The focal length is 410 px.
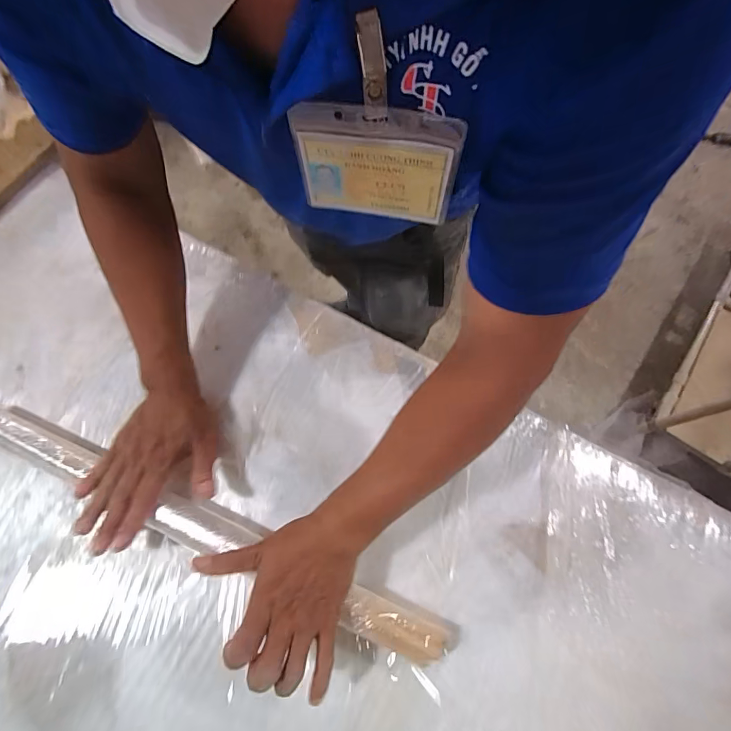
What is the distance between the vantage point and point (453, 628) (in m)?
0.445

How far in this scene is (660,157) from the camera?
192 mm

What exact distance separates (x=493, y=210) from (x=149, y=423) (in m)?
0.425

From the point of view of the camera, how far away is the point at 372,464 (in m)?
0.386

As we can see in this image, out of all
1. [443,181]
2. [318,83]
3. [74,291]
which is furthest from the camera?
[74,291]

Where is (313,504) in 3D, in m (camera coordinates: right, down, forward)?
(-0.063, 0.168, 0.496)

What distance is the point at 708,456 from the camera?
3.617ft

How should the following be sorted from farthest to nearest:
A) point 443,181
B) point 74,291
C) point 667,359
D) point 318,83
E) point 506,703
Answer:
point 667,359, point 74,291, point 506,703, point 443,181, point 318,83

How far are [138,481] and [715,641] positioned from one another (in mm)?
649

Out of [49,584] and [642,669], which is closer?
[642,669]

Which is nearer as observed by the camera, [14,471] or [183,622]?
[183,622]

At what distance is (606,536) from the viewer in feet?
1.559

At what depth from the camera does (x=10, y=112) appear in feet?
2.072

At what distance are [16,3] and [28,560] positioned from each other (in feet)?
1.758

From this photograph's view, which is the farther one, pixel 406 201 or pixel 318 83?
pixel 406 201

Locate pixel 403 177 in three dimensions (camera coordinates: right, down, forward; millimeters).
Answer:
(24, -117, 254)

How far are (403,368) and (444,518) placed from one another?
198 mm

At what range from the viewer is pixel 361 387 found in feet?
1.805

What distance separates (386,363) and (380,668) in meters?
0.352

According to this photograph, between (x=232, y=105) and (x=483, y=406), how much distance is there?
0.272m

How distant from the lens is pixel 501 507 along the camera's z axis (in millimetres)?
499

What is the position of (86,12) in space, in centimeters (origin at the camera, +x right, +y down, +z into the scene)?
(-15.2, -19.2, 22.3)

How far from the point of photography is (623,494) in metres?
0.497
